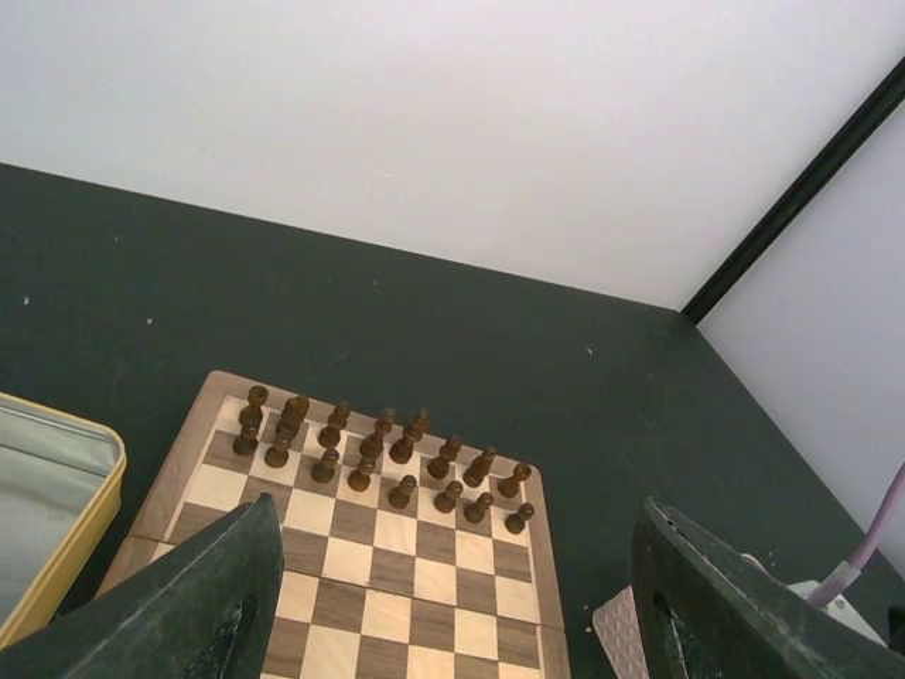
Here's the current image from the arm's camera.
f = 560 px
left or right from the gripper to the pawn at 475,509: Right.
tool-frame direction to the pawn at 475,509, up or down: Down.
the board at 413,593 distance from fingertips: 29.5 cm.
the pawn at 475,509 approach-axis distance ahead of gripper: 25.0 cm.
